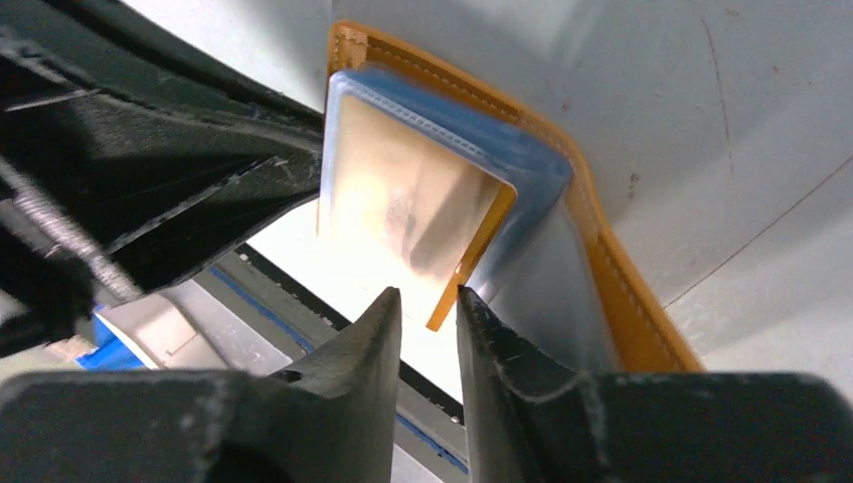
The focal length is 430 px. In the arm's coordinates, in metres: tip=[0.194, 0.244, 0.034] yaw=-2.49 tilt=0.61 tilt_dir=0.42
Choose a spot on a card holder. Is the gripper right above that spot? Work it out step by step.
Card holder: pixel (653, 349)
Spot straight below the gripper: (433, 287)
Offset right in the picture ≈ 0.064 m
Offset up in the picture ≈ 0.044 m (as if seen from straight overhead; perspective puts the point's pixel below the landing spot)
Picture right, in the arm's axes = (cos(yaw), sin(yaw)) = (cos(-2.49), sin(-2.49)) = (-0.795, -0.606)
Picture up, in the arm's axes = (-sin(yaw), cos(yaw)) = (0.606, -0.795)
Move = offset right · picture right + offset up · picture up = 0.064 · (-0.795, -0.606) + 0.044 · (0.606, -0.795) = (-0.024, -0.074) m
Target = tip + move = (0.194, 0.244) + (-0.024, -0.074) = (0.170, 0.170) m
Distance to move = √((-0.024)² + (-0.074)²) = 0.078 m
Lined up (within 0.02 m)? 0.078 ≥ 0.02, so no
